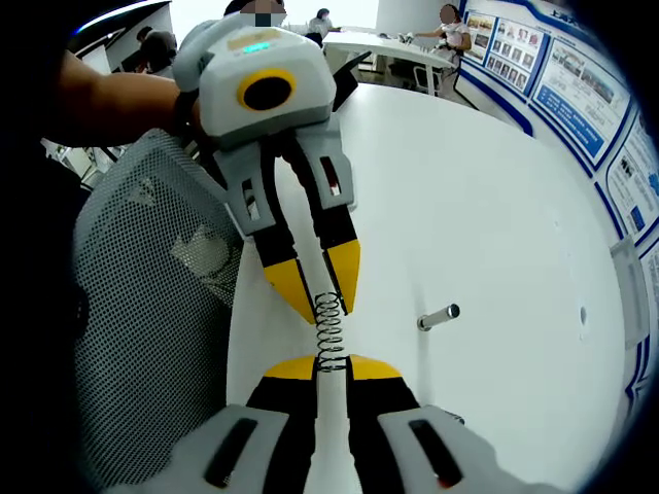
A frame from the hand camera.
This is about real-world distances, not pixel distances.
d(the spot at (x=286, y=292), the spot at (x=473, y=291)): 210 mm.
distance camera to the spot at (x=287, y=171): 288 mm.
camera range to the spot at (x=411, y=137): 348 mm.
deeper object, the spot at (x=407, y=84) vs the spot at (x=310, y=348): The spot at (x=407, y=84).
